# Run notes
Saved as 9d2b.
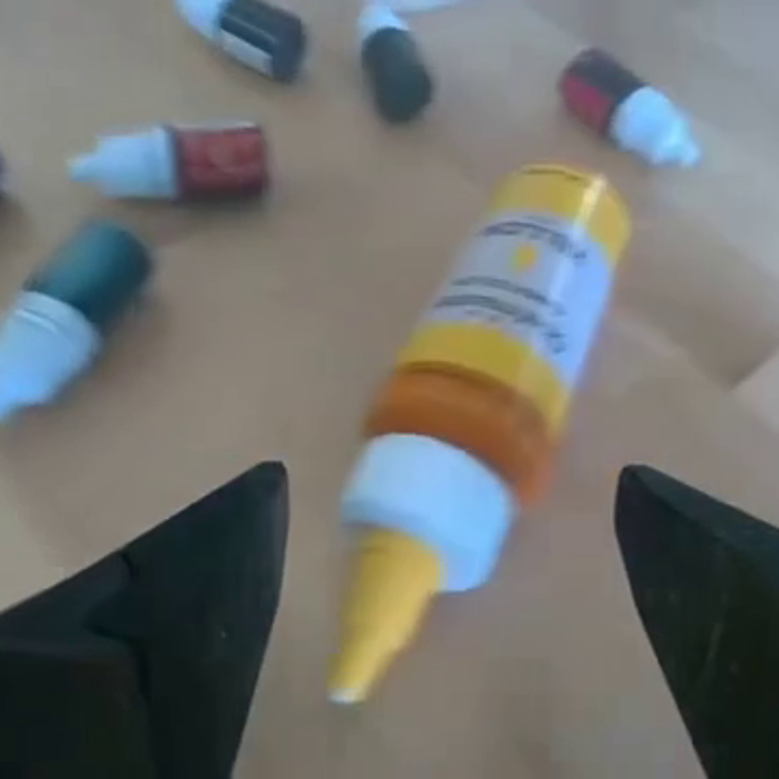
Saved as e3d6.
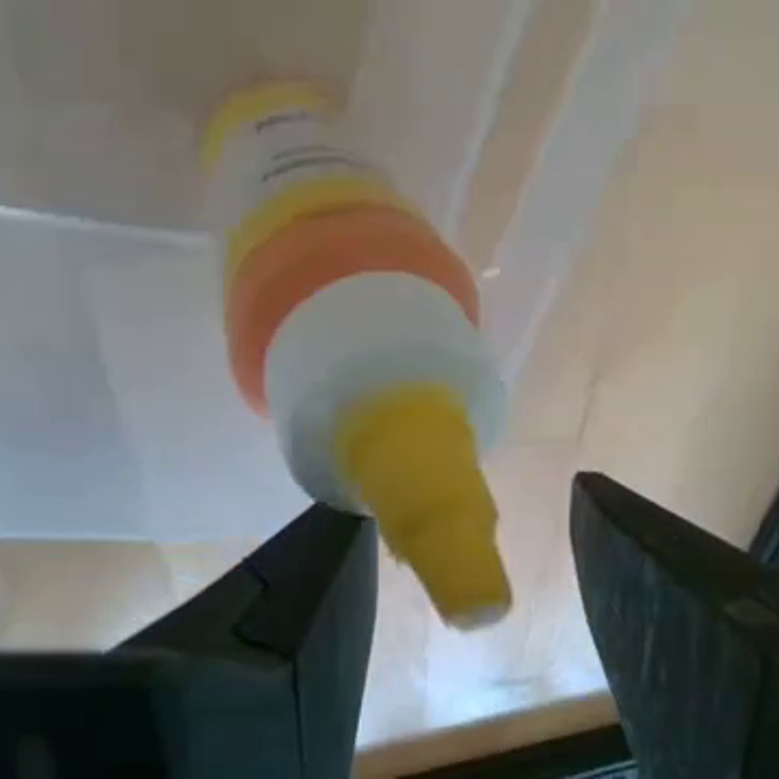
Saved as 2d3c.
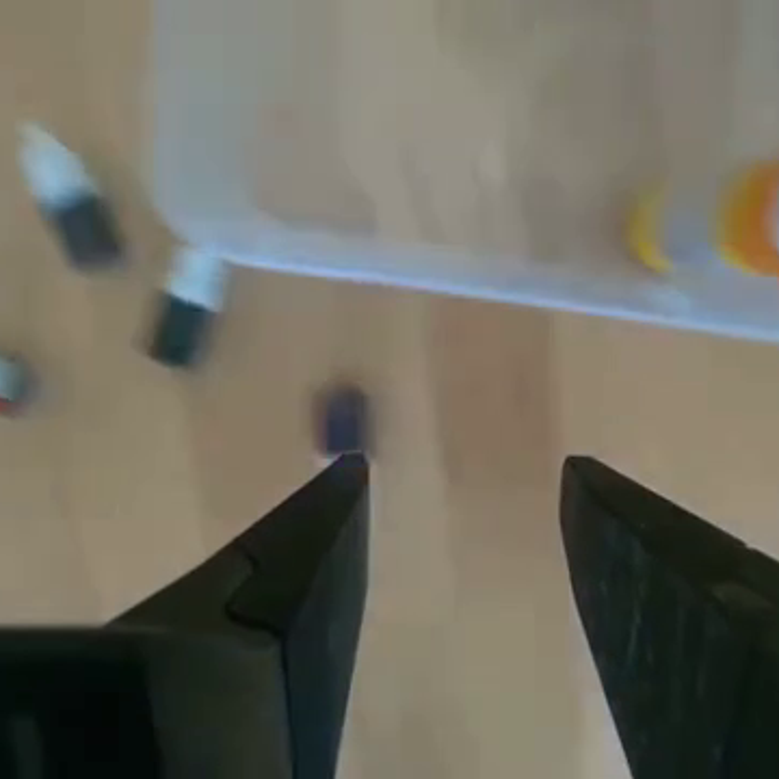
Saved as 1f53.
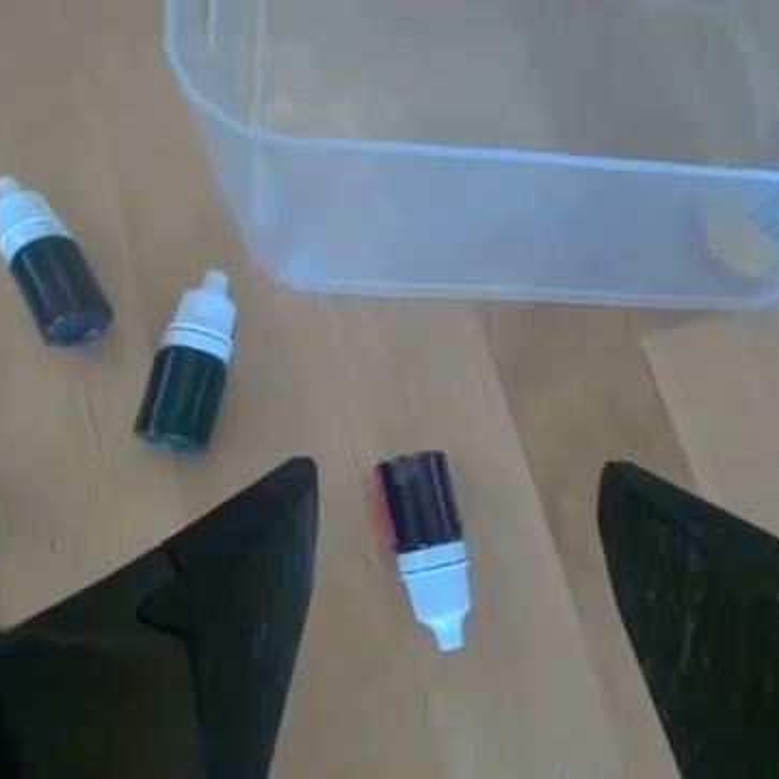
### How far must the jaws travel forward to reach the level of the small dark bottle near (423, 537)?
Approx. 5.6 centimeters.

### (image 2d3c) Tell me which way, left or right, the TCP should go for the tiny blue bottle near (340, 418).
Left, as far as I can tell.

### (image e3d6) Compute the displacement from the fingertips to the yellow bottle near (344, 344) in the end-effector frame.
Approximately 1.6 centimeters to the left, 3.2 centimeters up and 1.9 centimeters back.

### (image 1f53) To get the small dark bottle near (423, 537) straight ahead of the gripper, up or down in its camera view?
Go down to aim at the small dark bottle near (423, 537).

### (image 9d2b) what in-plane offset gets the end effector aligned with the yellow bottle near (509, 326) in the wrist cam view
Jog 1.1 centimeters to the right and 2.0 centimeters up.

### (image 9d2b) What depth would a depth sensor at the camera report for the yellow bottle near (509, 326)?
That's 13.2 centimeters.

